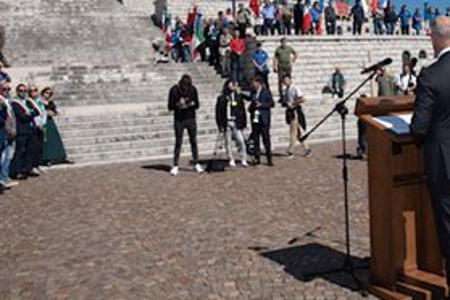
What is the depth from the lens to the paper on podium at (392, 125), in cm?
388.8
